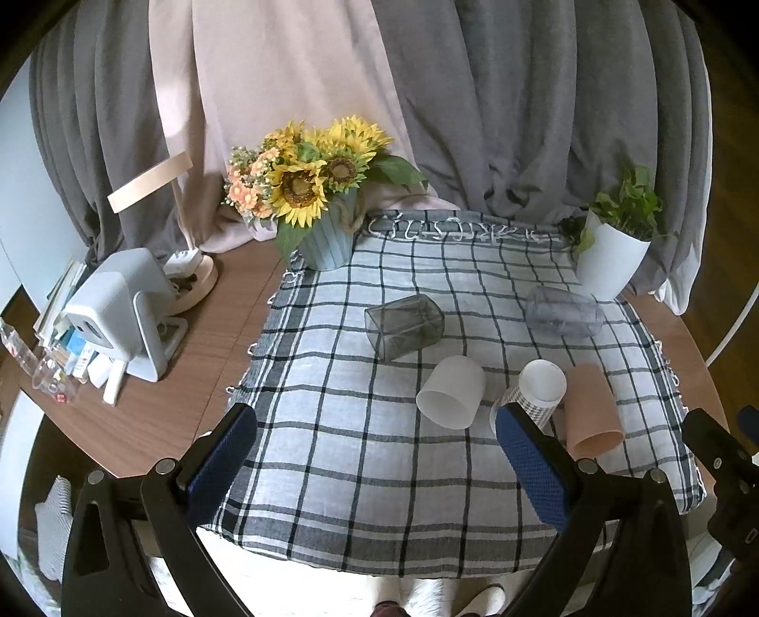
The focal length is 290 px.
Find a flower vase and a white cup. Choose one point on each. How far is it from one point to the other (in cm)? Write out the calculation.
Flower vase: at (328, 247), depth ~ 49.8 cm
White cup: at (449, 397), depth ~ 28.5 cm
Gap in the image plane ~ 26.2 cm
Depth gap = 49.8 - 28.5 = 21.3 cm
Straight-line distance = sqrt(gap in the image plane**2 + depth gap**2) = sqrt(26.2**2 + 21.3**2) = 33.8 cm
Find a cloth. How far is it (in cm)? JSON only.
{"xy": [349, 481], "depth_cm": 28.2}
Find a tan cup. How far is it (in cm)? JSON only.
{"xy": [594, 427], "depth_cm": 23.0}
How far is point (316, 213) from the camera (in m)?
0.36
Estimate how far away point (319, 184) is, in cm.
33.6
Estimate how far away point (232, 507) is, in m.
0.25
